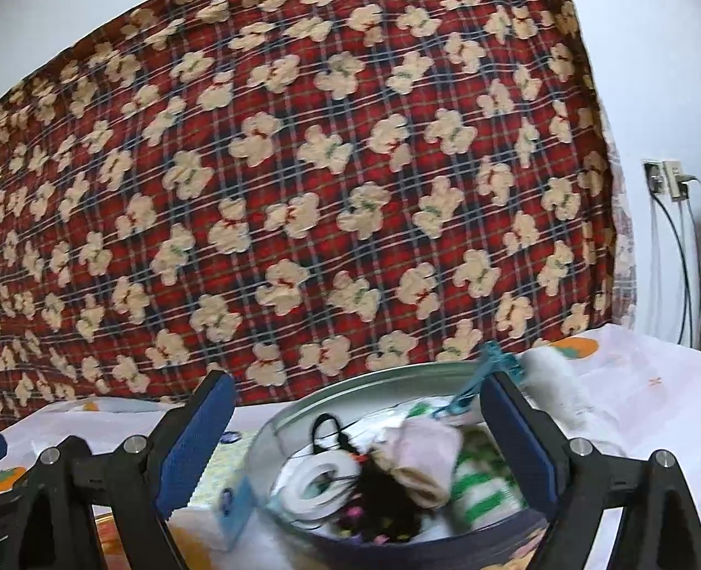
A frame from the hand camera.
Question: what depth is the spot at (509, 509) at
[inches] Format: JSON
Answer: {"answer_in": 5.7}

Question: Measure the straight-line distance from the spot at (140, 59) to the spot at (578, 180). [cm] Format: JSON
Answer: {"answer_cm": 78.9}

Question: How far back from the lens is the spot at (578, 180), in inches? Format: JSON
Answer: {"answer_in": 18.1}

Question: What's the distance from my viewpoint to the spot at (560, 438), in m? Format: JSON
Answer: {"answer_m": 0.068}

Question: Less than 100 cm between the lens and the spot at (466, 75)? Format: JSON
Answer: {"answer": true}

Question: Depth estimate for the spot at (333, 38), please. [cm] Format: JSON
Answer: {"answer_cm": 39.7}

